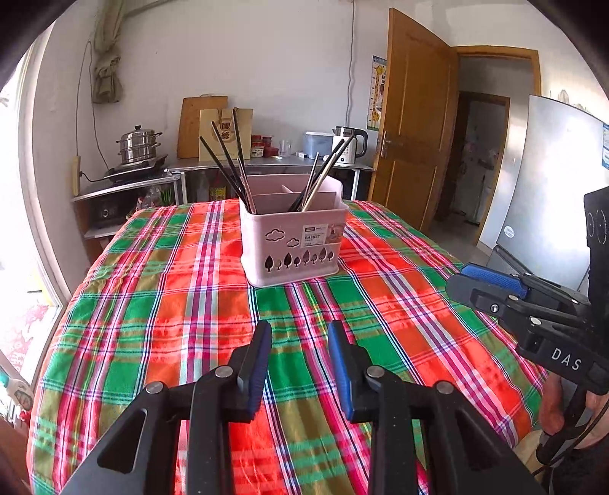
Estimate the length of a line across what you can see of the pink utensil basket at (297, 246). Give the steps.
Physical size ~ 17.2 cm
Edge pixels: (293, 174), (295, 281)
Apparent size = sqrt((295 - 293)**2 + (281 - 174)**2) = 107 px
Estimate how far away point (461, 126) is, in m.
2.201
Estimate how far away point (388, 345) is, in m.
0.258
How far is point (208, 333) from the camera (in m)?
0.250
